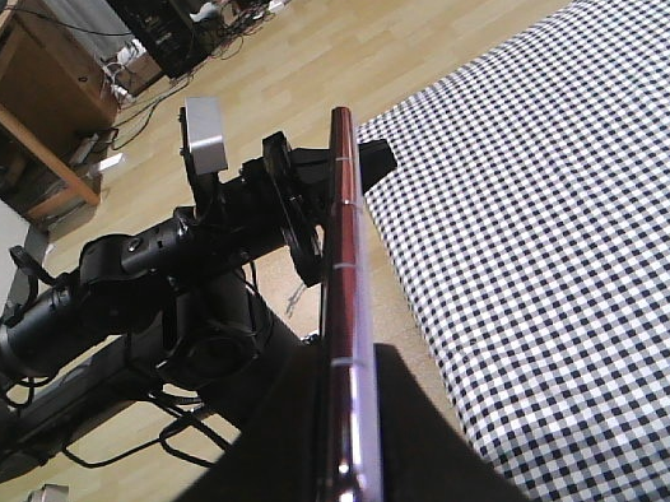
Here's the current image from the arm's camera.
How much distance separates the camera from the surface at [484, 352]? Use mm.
834 mm
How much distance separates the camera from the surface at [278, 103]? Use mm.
2707 mm
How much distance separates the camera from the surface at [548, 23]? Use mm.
1245 mm
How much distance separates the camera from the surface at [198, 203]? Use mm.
446 mm
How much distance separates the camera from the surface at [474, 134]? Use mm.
1127 mm
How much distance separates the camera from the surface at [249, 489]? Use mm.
70 mm
